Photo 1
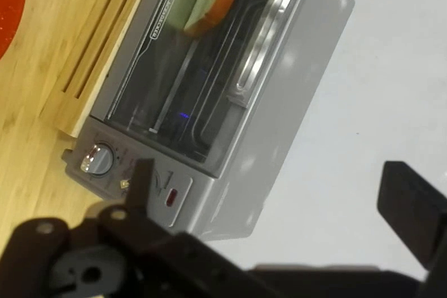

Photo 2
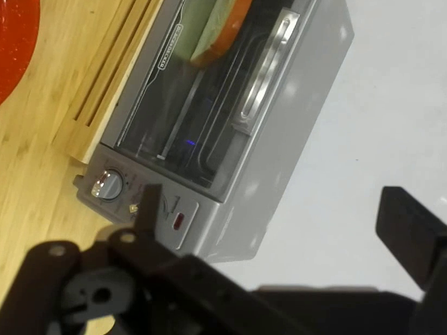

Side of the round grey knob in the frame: left.
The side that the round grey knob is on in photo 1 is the left.
